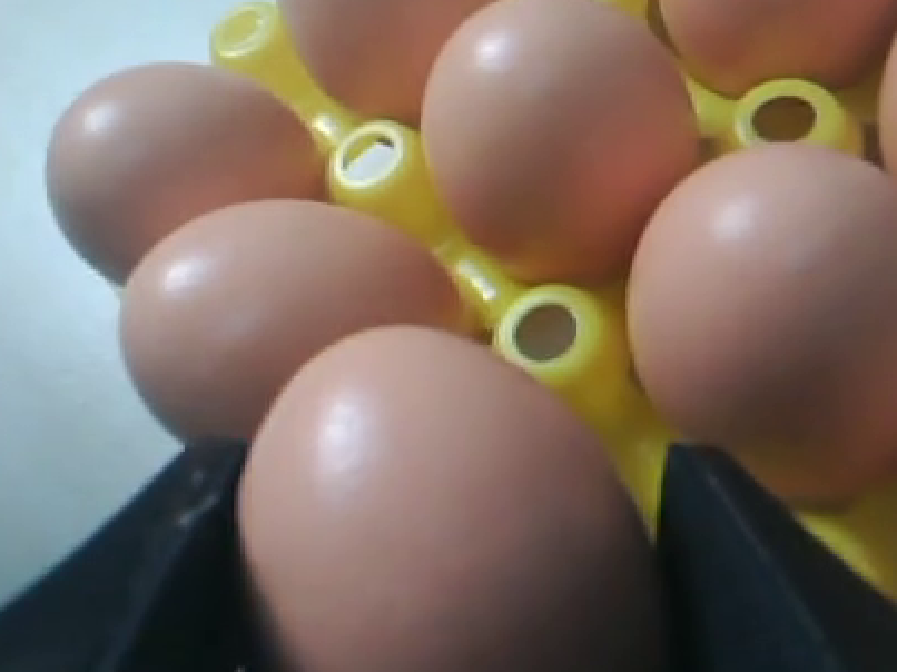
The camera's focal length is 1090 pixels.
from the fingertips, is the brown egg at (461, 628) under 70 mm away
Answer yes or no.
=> yes
